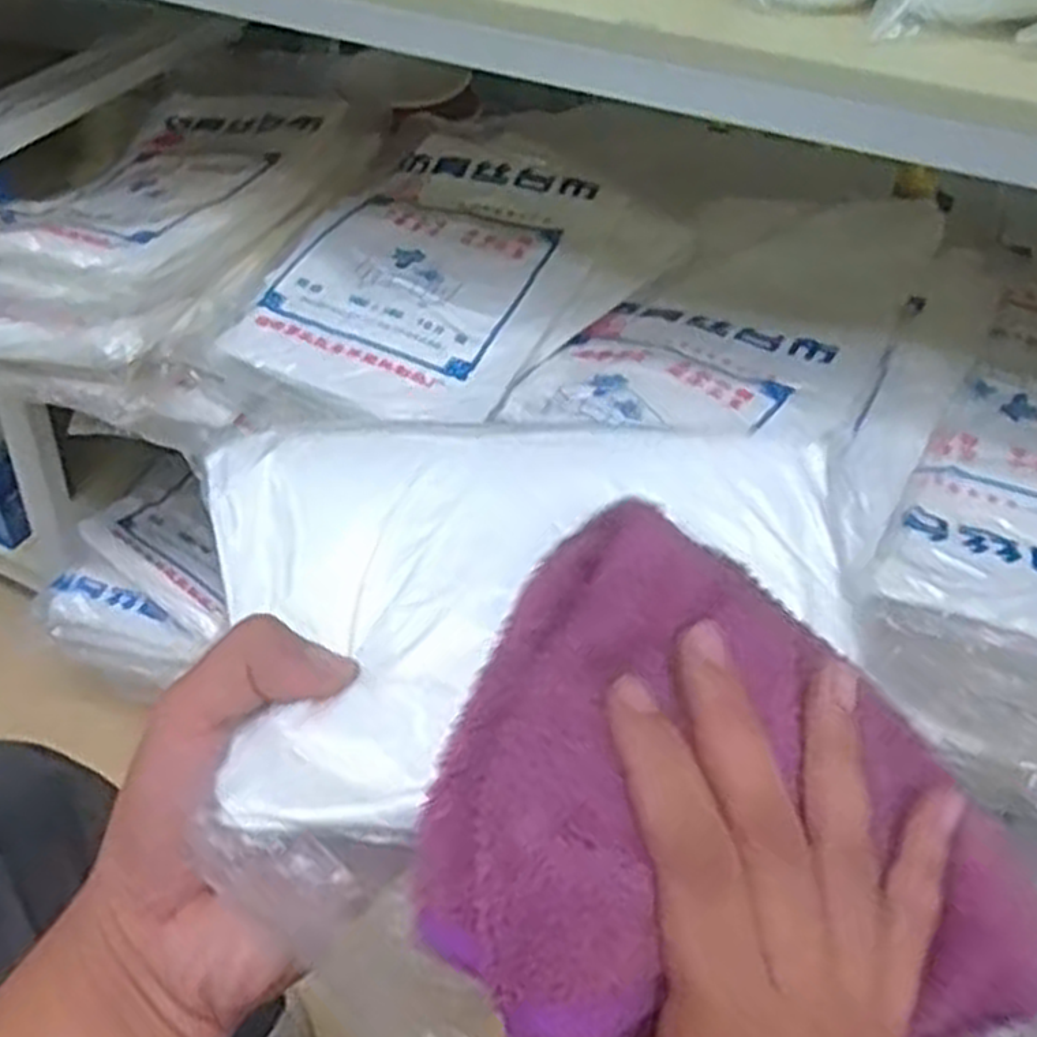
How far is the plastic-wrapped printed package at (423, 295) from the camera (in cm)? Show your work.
Opposite edges: (517, 147), (334, 401)
True size ≈ 25.2 cm
Size in pixels = sqrt((517 - 334)^2 + (401 - 147)^2) = 313 px
Focal length ≈ 1070 px
Distance = focal length * true size / size in pixels = 1070 * 25.2 / 313 = 86.1 cm
